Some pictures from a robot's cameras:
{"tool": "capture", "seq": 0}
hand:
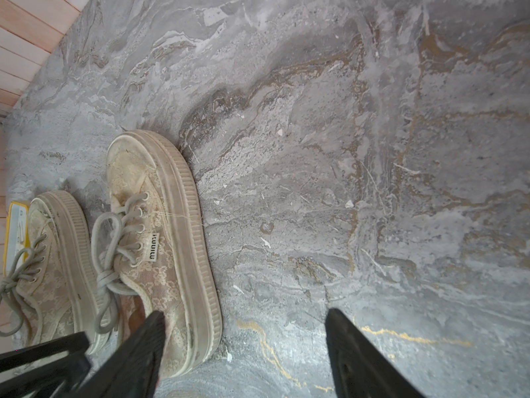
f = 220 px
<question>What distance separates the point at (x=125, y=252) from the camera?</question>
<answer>192 millimetres</answer>
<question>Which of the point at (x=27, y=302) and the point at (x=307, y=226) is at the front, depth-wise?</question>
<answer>the point at (x=307, y=226)</answer>
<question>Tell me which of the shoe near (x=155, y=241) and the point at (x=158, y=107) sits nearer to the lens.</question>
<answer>the shoe near (x=155, y=241)</answer>
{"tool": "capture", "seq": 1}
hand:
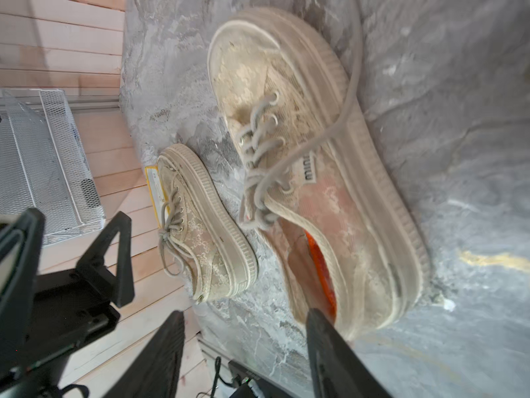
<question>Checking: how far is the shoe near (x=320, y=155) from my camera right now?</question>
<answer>148 millimetres</answer>
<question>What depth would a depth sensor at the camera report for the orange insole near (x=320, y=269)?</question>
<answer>176 millimetres</answer>
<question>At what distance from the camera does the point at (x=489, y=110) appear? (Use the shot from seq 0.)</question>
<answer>157 millimetres</answer>
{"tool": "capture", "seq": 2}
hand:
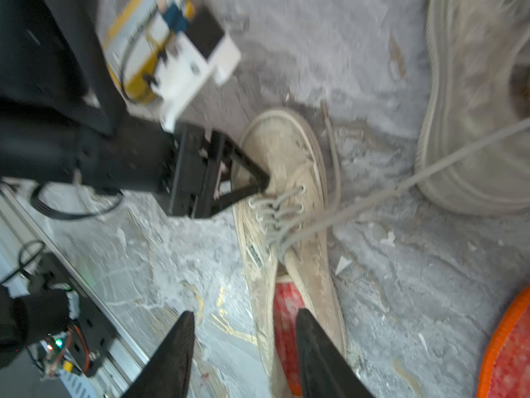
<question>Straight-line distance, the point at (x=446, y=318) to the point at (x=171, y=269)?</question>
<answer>288 millimetres</answer>
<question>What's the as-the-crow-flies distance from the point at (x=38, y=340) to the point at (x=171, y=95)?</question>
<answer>335 millimetres</answer>
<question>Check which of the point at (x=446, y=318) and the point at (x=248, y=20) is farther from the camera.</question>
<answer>the point at (x=248, y=20)</answer>
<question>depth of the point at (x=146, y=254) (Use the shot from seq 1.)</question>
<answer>623 millimetres</answer>
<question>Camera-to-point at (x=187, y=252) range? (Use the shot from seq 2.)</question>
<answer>280 millimetres</answer>
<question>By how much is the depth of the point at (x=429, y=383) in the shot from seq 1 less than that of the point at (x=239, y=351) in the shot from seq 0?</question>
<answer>37 millimetres</answer>
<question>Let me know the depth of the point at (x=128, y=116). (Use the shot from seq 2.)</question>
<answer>137 millimetres</answer>
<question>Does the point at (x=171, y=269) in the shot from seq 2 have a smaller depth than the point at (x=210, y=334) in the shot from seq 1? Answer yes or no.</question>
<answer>yes</answer>
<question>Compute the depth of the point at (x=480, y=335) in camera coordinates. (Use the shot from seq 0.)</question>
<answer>155 millimetres</answer>
